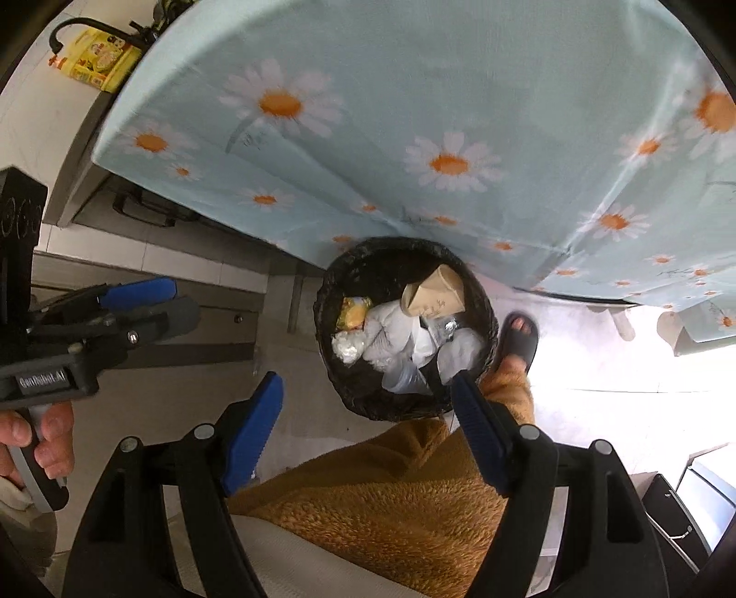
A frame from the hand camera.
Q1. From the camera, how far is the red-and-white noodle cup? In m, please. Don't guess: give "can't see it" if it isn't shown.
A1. can't see it

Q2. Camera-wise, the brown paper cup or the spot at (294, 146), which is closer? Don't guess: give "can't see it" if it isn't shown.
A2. The spot at (294, 146).

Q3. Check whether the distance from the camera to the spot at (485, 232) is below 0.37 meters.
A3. Yes.

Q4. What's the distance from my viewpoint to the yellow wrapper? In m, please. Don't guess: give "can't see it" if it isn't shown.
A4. ~0.438 meters.

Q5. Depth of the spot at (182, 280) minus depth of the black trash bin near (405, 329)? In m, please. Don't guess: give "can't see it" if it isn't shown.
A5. ~0.306 meters.

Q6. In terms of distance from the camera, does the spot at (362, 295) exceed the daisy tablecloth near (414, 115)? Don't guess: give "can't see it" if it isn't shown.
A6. Yes.

